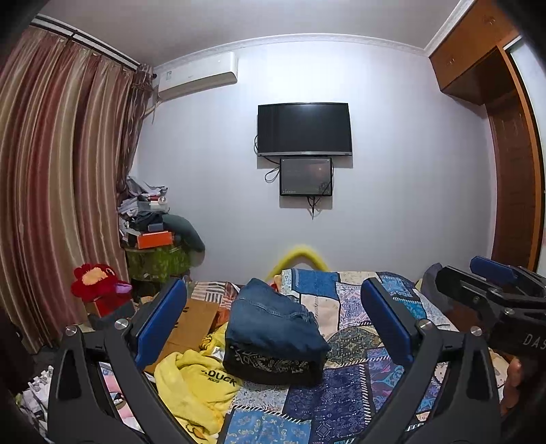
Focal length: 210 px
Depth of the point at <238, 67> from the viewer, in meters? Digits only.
1.51
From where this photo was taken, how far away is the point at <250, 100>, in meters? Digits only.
1.55
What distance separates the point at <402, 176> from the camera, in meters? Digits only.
1.43
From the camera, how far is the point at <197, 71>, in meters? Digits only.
1.45
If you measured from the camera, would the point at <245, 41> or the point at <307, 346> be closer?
point at <307, 346>
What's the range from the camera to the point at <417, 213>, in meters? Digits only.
1.43
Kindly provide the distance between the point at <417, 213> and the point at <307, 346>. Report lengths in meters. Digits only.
1.56
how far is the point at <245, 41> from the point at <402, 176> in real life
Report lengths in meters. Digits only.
1.84
